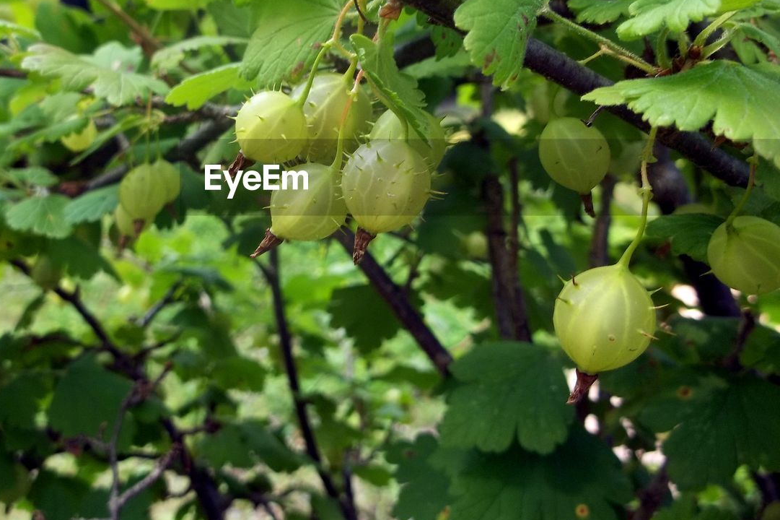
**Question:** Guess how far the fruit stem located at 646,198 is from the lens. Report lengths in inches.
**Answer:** 6.5in

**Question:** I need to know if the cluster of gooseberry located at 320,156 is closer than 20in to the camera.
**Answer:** yes

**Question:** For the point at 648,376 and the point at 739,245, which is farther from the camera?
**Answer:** the point at 648,376

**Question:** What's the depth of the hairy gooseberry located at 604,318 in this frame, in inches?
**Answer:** 6.4in

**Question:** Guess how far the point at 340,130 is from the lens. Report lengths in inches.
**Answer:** 6.9in

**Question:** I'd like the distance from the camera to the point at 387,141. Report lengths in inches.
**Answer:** 6.8in

